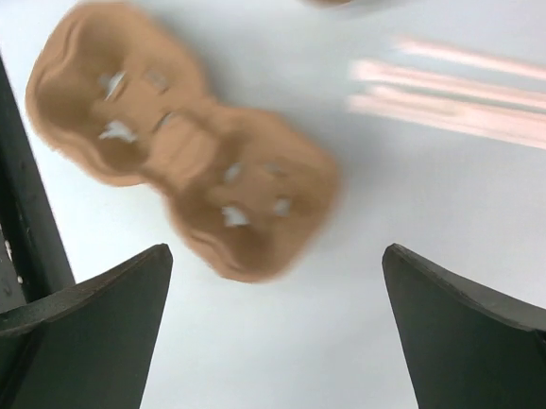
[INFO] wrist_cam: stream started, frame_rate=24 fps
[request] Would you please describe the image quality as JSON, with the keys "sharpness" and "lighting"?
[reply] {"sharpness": "blurry", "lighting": "bright"}
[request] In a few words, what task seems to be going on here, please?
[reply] Possibly reaching for tabletop items
[request] Depth estimate for the point at [295, 302], please.
[reply] 29.6 centimeters
[request] how far between the point at [295, 302] and the brown cup carrier at [185, 142]
[reply] 15.1 centimeters
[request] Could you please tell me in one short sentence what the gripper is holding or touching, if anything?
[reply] The gripper doesn't appear to be holding or touching anything.
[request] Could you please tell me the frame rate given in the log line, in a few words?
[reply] 24 fps
[request] Give the depth of the point at [8, 192] relative to the camera.
[reply] 29.7 centimeters
